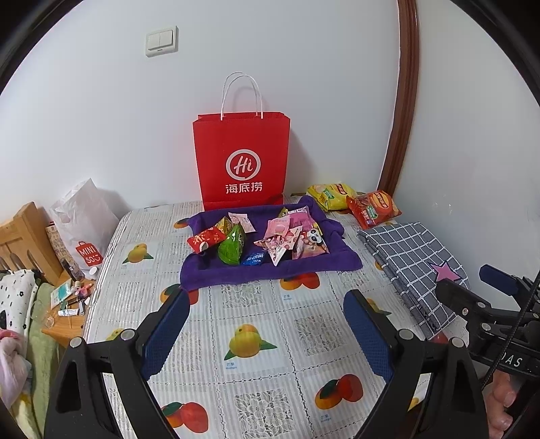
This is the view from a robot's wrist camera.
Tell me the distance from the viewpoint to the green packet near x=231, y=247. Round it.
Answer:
0.43 metres
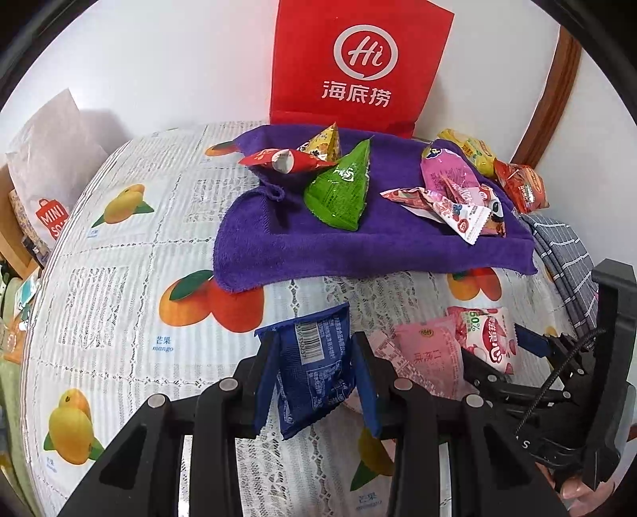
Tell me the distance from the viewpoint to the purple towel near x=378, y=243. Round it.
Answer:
0.17 metres
